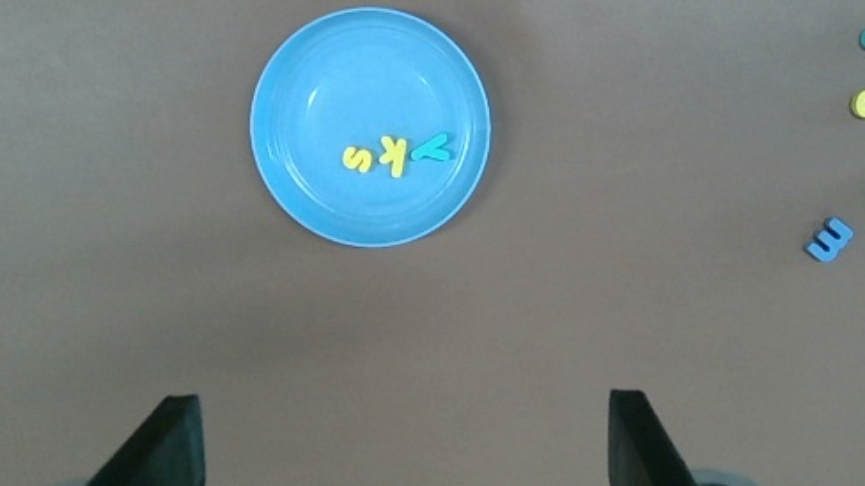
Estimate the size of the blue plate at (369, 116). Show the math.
True size ~ 19.8 cm
Edge pixels: (250, 126), (490, 126)
Size in the image = 490 - 250 = 240 px
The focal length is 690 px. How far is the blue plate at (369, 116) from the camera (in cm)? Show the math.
Depth = focal length * true size / size in the image = 690 * 19.8 / 240 = 56.9 cm
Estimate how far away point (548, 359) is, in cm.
60.9
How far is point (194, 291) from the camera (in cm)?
61.0
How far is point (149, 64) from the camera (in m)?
0.590
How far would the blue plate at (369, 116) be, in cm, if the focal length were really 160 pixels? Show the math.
Depth = focal length * true size / size in the image = 160 * 19.8 / 240 = 13.2 cm
